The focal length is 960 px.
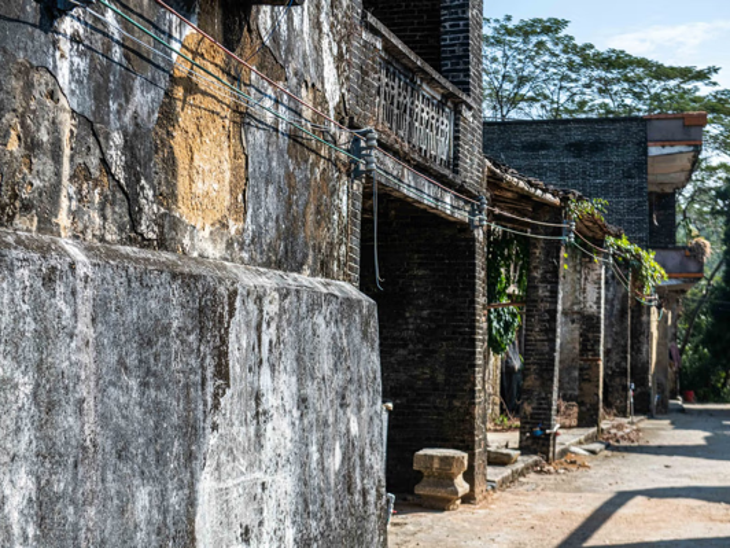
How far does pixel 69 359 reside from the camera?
11.0 feet

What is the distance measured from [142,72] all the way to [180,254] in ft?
2.70

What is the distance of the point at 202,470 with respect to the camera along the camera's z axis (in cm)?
418

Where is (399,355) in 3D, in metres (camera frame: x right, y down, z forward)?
(0.37, 0.87, 10.22)

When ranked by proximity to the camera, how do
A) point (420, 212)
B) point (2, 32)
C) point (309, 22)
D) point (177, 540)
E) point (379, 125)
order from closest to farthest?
point (2, 32)
point (177, 540)
point (309, 22)
point (379, 125)
point (420, 212)

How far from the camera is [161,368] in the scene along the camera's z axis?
3.90 meters

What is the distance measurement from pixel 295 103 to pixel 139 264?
7.12 ft

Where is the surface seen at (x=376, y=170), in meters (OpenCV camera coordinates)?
(0.08, -0.74, 6.85)

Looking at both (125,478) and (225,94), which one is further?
(225,94)

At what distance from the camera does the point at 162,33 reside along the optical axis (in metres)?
4.26

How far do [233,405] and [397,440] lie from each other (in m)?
5.94

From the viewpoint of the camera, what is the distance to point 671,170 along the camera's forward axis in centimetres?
2731

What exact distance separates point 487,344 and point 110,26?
11.6 m

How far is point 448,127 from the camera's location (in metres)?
9.49

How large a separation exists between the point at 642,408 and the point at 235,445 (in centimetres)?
2172

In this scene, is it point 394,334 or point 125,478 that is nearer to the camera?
point 125,478

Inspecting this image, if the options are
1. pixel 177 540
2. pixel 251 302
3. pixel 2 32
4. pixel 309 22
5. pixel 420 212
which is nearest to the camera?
pixel 2 32

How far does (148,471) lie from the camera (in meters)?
3.79

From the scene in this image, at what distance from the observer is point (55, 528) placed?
10.7 ft

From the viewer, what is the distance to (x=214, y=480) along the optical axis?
4.27m

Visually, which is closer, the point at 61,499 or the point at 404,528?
the point at 61,499

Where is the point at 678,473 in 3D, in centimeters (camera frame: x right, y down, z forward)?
(434, 276, 1319)

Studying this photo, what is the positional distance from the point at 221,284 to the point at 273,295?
1.77 ft
